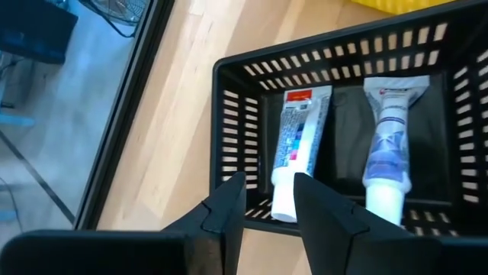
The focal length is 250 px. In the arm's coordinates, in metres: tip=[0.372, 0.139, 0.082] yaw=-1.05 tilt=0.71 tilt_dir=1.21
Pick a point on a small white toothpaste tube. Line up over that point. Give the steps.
Small white toothpaste tube: at (306, 105)
Spot straight below the gripper: (316, 183)
Gap right in the picture ~ -0.001 m
Gap up in the picture ~ 0.056 m
Picture right, in the arm's axes = (cos(yaw), sin(yaw)) = (cos(-1.05), sin(-1.05)) = (0.498, -0.867)
Picture up, in the arm's axes = (-sin(yaw), cos(yaw)) = (0.867, 0.498)
Move = gap right * picture right + gap up * picture up = -0.001 * (0.498, -0.867) + 0.056 * (0.867, 0.498) = (0.048, 0.029) m
New position = tip + move = (0.372, 0.139) + (0.048, 0.029) = (0.420, 0.168) m
Length of the move = sqrt(0.048**2 + 0.029**2) = 0.056 m
Lined up before moving (within 0.02 m)? 0.056 >= 0.02, so no
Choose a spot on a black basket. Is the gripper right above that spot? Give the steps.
Black basket: at (429, 42)
Spot straight below the gripper: (316, 183)
Gap right in the picture ~ 0.073 m
Gap up in the picture ~ 0.073 m
Picture right, in the arm's axes = (cos(yaw), sin(yaw)) = (cos(-1.05), sin(-1.05)) = (0.498, -0.867)
Picture up, in the arm's axes = (-sin(yaw), cos(yaw)) = (0.867, 0.498)
Move = gap right * picture right + gap up * picture up = 0.073 * (0.498, -0.867) + 0.073 * (0.867, 0.498) = (0.100, -0.027) m
New position = tip + move = (0.372, 0.139) + (0.100, -0.027) = (0.472, 0.112) m
Length of the move = sqrt(0.100**2 + (-0.027)**2) = 0.104 m
Lined up (within 0.02 m)? 0.104 >= 0.02, so no
